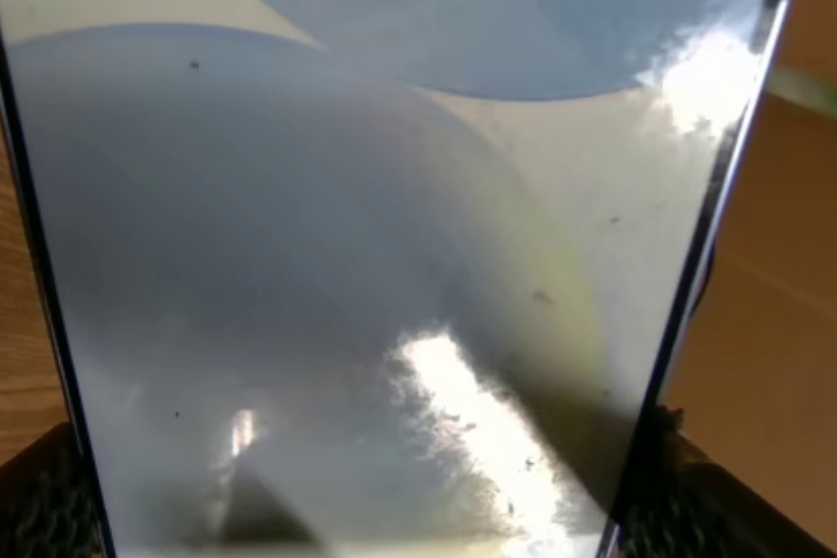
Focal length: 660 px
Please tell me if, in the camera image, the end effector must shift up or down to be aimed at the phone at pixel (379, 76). up
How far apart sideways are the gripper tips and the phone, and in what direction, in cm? 0.5 cm right
